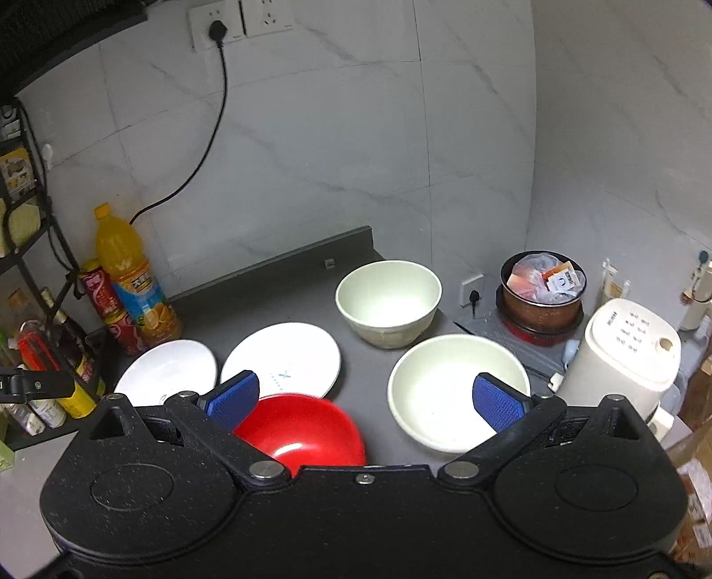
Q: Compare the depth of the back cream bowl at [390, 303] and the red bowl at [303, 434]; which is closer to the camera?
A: red bowl
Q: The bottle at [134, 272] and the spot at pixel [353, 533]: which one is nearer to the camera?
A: spot at pixel [353, 533]
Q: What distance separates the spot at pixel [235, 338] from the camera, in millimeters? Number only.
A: 534
